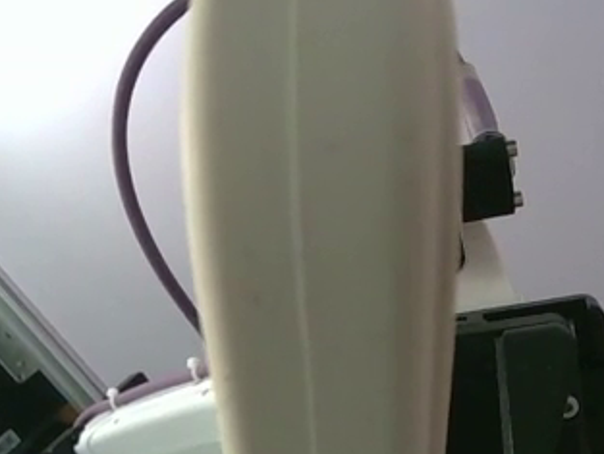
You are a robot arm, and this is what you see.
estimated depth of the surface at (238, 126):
2.0 in.
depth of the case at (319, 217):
2.0 in.
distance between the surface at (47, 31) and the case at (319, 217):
31.3 in.
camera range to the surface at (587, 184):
27.2 in.
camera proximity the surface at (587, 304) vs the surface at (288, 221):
The surface at (288, 221).
